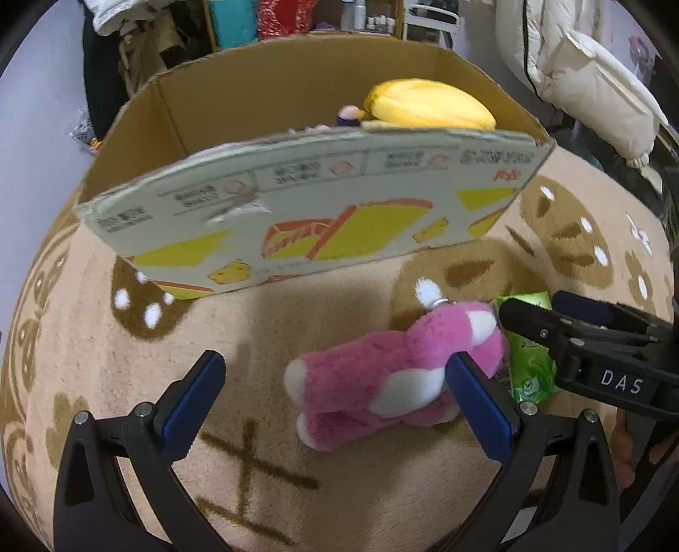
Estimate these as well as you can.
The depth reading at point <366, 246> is 15.8 cm.
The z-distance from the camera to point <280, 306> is 16.5 cm.
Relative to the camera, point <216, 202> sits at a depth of 9.1 cm.
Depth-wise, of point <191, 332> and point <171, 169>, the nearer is point <171, 169>.
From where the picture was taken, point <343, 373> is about 9.9 cm away.
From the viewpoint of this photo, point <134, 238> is 9.1 cm away.
